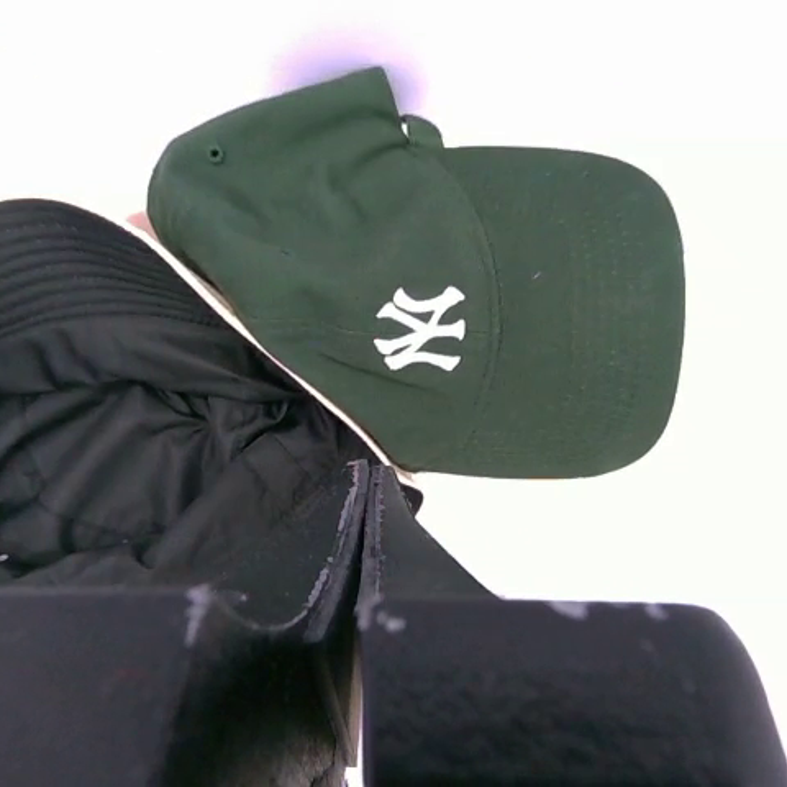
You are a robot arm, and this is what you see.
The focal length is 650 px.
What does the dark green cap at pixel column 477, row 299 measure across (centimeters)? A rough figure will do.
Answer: In reality, the dark green cap at pixel column 477, row 299 is 13 centimeters wide.
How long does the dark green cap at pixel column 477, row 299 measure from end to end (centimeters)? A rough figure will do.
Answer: Judging from the image, the dark green cap at pixel column 477, row 299 is about 22 centimeters long.
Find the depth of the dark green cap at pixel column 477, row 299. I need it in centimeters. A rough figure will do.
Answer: The distance from the camera to the dark green cap at pixel column 477, row 299 comes out to 26 centimeters.
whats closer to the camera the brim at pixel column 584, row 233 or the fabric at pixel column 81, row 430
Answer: Of the brim at pixel column 584, row 233 and the fabric at pixel column 81, row 430, the lower depth value goes to the brim.
